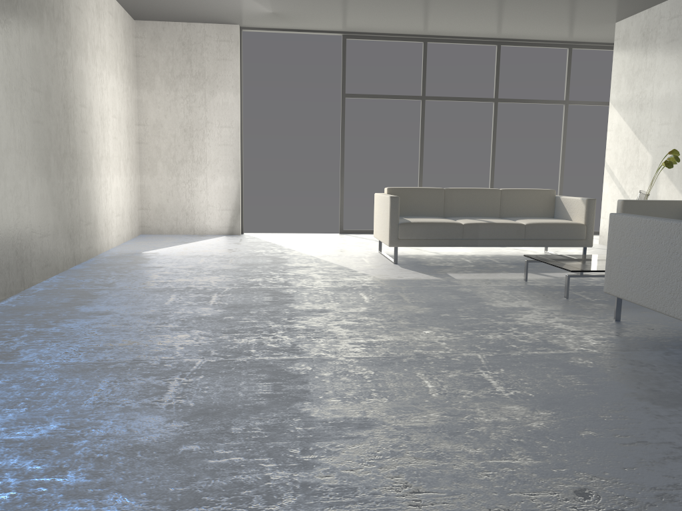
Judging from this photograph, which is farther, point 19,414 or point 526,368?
point 526,368

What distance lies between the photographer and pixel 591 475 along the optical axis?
1.57 m

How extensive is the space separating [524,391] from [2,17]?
3.56 metres

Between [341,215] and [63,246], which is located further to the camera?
[341,215]

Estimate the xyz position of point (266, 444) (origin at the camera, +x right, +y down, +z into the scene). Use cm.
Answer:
(-22, 55, 172)

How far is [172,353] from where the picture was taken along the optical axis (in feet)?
8.37

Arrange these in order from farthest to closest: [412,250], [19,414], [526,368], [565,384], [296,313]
[412,250], [296,313], [526,368], [565,384], [19,414]

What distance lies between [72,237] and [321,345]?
2941 millimetres

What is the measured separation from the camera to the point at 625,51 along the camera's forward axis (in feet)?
21.1

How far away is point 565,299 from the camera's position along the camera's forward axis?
3792 millimetres

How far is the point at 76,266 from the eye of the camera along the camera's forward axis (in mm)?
4775

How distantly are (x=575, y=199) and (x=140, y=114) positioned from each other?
16.2ft

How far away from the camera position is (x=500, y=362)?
8.22 ft

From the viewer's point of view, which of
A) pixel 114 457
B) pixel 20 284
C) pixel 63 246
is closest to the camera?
pixel 114 457

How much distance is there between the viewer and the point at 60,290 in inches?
151

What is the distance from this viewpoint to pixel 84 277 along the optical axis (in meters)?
4.31

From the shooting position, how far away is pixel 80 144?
492 centimetres

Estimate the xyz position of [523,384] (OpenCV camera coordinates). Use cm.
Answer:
(69, 49, 225)

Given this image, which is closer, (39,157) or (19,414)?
(19,414)

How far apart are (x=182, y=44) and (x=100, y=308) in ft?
15.0

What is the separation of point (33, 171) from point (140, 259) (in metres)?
1.39

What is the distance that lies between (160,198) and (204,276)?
309 cm

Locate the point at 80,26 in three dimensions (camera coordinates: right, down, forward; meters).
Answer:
(-2.17, -1.91, 4.92)
